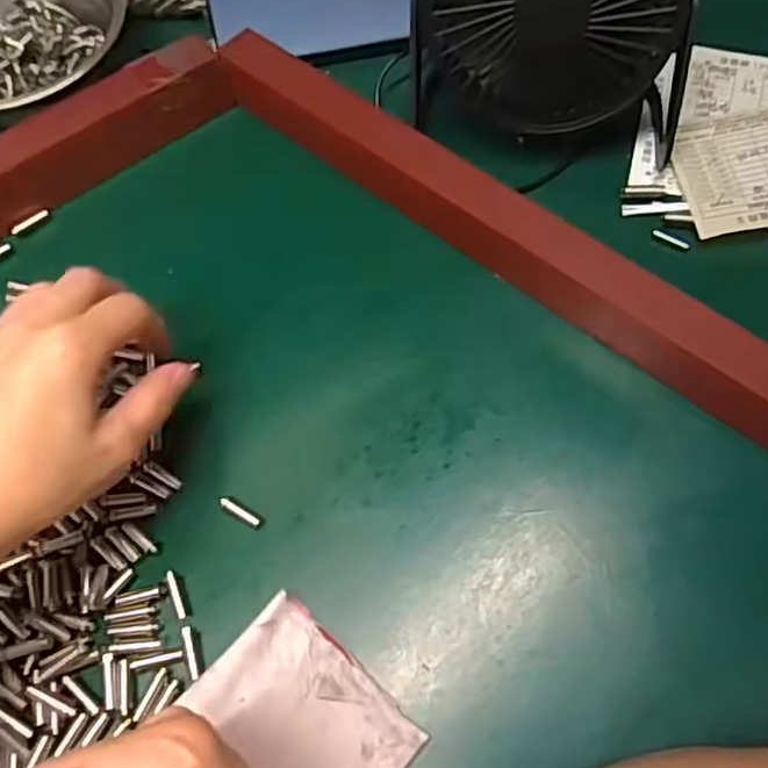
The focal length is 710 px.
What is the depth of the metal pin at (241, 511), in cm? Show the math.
Edge pixels: (219, 498), (262, 526)
True size: about 2.3 cm
Size in pixels = sqrt((262 - 219)^2 + (526 - 498)^2) = 51 px
Distance = focal length * true size / size in pixels = 710 * 2.3 / 51 = 32.0 cm
